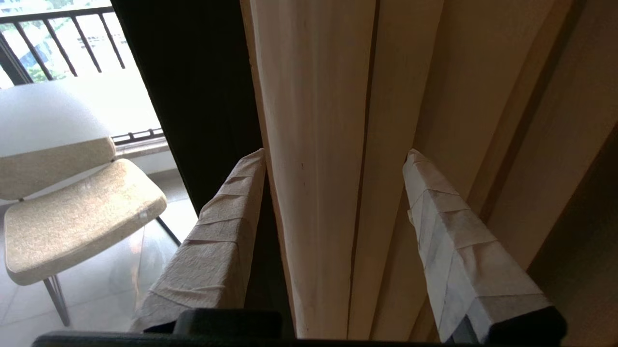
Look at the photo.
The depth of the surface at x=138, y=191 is 1.42 m.
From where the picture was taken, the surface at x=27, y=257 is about 1.16 m away.
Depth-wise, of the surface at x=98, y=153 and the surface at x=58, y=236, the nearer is the surface at x=58, y=236.
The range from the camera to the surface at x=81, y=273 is 1.53 m.
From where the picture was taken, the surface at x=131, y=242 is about 1.65 m away.
